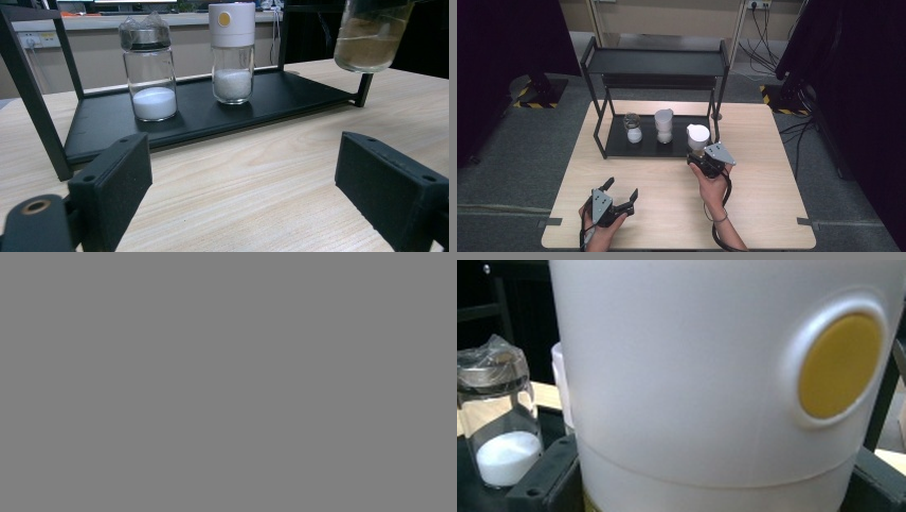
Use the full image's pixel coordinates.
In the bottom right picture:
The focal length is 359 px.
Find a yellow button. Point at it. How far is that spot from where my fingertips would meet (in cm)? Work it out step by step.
Where the fingertips would meet: at (697, 452), depth ≈ 11.2 cm
Yellow button: at (840, 366), depth ≈ 3.9 cm
Forward = object depth - fingertip depth = 3.9 - 11.2 = -7.3 cm
Right of the fingertips ≈ 1.0 cm
Down from the fingertips ≈ -1.4 cm
Distance = √(forward² + right² + down²) = √((-7.3)² + 1.0² + (-1.4)²) = 7.5 cm
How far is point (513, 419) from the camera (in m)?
0.282
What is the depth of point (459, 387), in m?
0.266
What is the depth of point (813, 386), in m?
0.039
